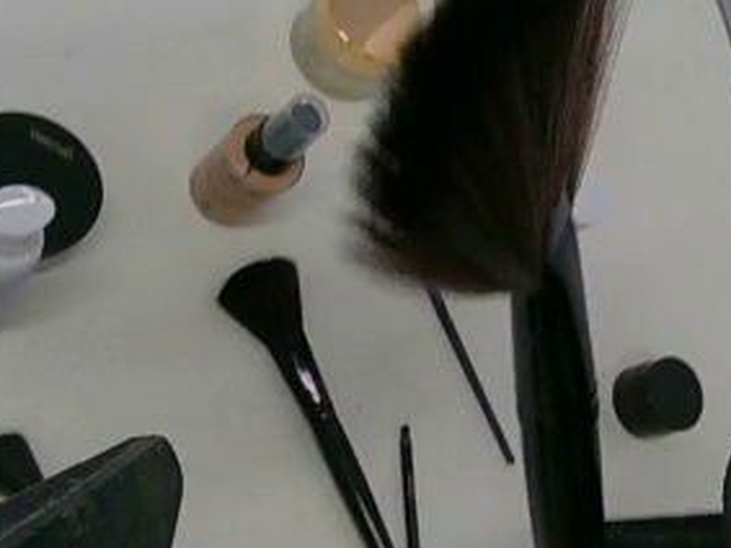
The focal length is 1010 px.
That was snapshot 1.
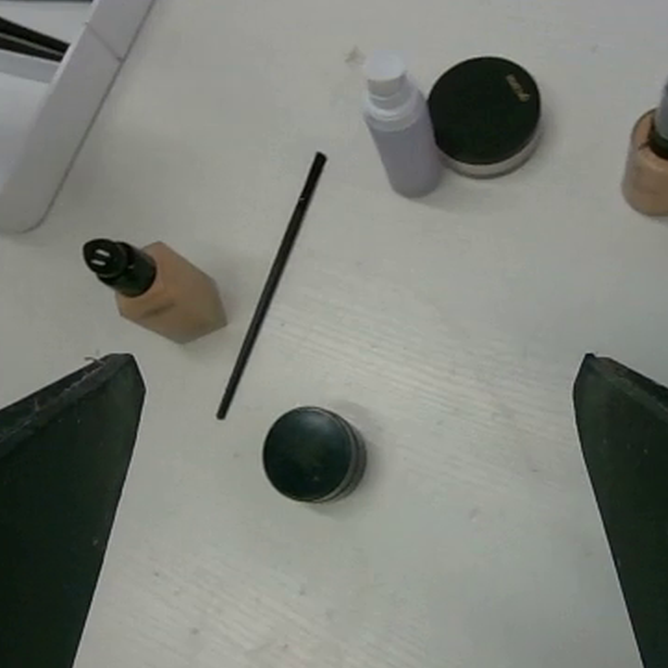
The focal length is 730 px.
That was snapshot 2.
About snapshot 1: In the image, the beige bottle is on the left.
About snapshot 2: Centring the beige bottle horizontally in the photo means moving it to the right.
